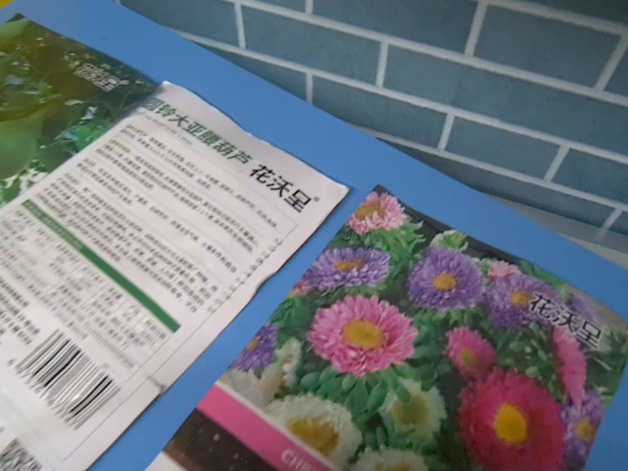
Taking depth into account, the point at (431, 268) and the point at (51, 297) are 14.8cm apart.
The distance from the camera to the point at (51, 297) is 17.4cm.
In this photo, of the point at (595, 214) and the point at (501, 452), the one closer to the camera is the point at (501, 452).
